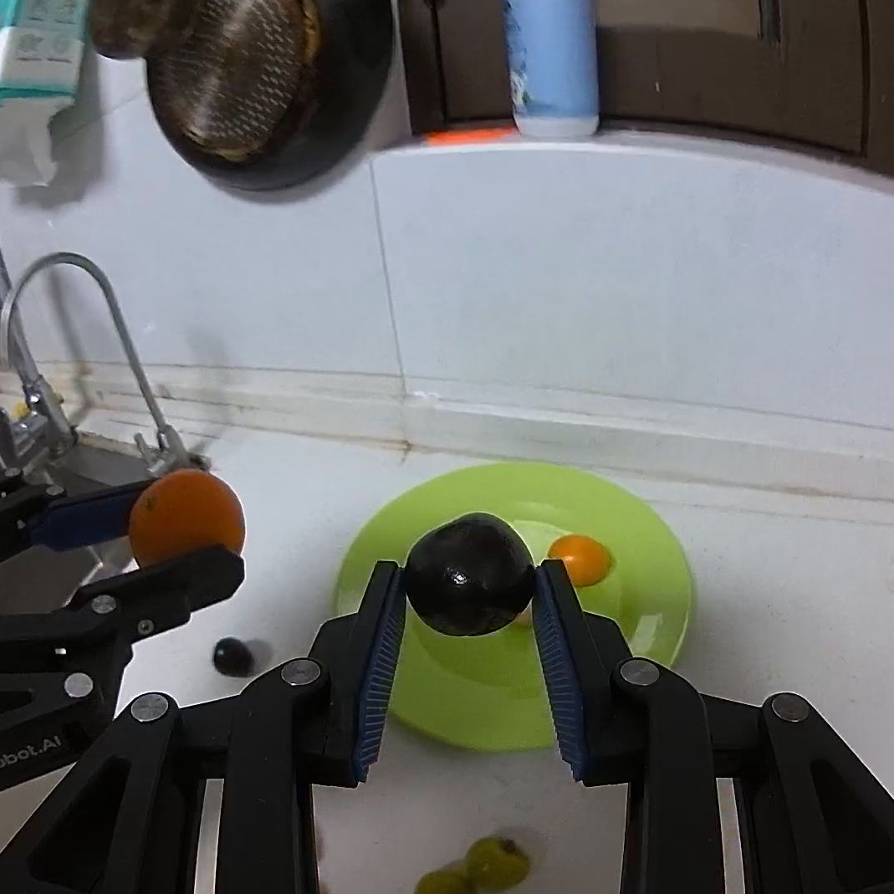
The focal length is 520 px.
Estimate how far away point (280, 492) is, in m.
0.416
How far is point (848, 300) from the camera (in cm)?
27.8
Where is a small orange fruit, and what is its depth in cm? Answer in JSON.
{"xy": [184, 512], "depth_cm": 13.9}
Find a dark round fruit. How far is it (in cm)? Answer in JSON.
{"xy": [467, 572], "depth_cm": 10.8}
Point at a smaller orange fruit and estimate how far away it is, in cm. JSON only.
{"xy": [588, 561], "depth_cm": 29.9}
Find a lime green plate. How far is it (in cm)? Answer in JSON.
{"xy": [472, 693], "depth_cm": 25.5}
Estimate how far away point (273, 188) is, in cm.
34.7
